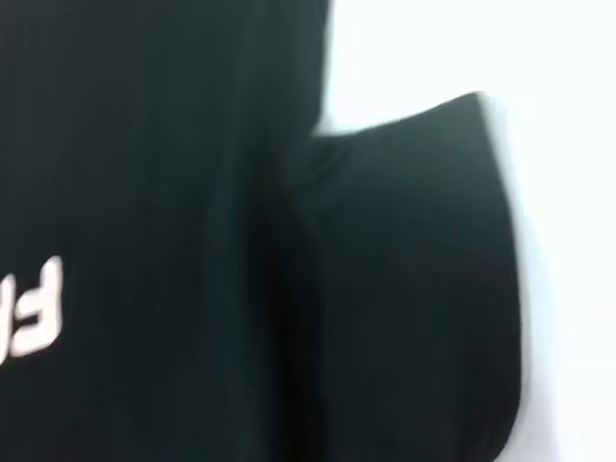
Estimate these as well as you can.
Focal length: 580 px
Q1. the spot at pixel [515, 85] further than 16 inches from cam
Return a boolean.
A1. False

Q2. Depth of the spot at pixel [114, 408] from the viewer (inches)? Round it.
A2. 11

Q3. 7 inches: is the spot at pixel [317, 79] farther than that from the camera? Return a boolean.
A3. True

